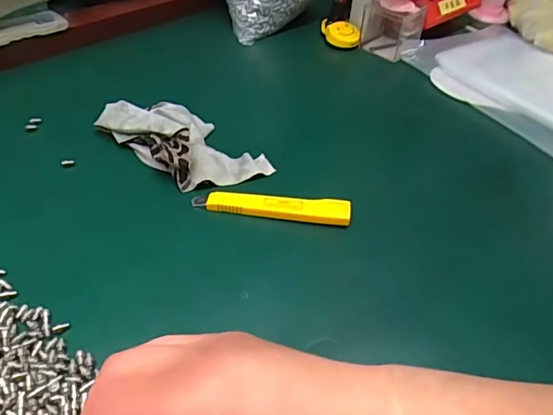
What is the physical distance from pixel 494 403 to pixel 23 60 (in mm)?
556

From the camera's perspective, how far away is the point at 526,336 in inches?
18.97

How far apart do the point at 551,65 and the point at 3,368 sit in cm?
64.5

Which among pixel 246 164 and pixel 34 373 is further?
pixel 246 164

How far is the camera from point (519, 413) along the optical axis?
0.204 m

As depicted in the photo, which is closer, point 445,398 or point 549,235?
point 445,398

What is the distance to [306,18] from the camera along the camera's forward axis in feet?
2.100

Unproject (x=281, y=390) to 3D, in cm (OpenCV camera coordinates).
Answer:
(0.2, 7.1, 18.8)

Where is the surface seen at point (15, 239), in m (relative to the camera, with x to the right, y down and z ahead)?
(-0.191, 0.024, 0.354)

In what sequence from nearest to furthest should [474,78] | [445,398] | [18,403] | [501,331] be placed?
[445,398], [18,403], [501,331], [474,78]

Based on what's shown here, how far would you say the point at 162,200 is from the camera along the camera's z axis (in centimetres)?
39.7

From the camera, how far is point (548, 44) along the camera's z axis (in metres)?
0.594

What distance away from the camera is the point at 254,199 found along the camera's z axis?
390 mm

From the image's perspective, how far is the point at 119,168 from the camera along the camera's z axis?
42.2 cm

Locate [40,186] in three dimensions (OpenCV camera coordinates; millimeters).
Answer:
(-195, -17, 398)

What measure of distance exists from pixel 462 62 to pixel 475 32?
0.128m

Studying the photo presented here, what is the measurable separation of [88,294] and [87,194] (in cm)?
10.4

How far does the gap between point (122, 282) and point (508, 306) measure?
1.259ft

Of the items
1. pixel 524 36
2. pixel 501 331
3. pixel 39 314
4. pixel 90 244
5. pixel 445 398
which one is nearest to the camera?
pixel 445 398

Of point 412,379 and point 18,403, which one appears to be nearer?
point 412,379

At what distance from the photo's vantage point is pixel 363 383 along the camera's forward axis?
8.20 inches

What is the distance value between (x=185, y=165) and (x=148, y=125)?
5.7cm

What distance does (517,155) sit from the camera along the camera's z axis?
1.549 ft
